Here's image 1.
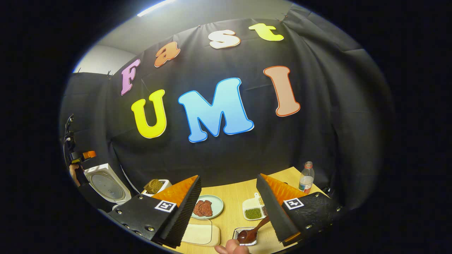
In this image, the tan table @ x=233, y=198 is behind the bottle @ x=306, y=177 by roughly 18 cm.
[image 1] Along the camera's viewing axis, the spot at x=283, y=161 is 55 cm out.
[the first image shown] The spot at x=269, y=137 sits 53 cm from the camera.
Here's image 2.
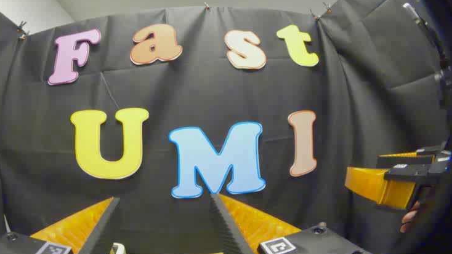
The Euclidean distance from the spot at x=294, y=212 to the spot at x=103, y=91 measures 100 cm.
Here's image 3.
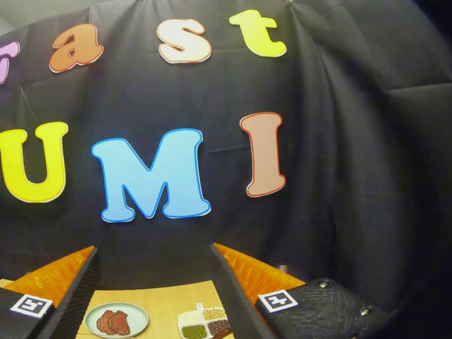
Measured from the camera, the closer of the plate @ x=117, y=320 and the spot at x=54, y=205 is the plate @ x=117, y=320.
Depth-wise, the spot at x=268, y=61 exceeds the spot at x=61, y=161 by 18 cm.
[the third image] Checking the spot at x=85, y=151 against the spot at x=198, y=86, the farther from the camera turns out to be the spot at x=198, y=86.
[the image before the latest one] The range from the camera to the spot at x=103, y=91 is 71 cm.
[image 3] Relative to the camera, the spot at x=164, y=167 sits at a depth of 63 cm.
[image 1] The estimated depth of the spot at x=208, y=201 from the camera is 47 cm.
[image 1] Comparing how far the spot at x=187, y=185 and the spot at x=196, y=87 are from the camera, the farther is the spot at x=196, y=87.
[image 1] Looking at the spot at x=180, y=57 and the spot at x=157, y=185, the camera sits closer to the spot at x=157, y=185.
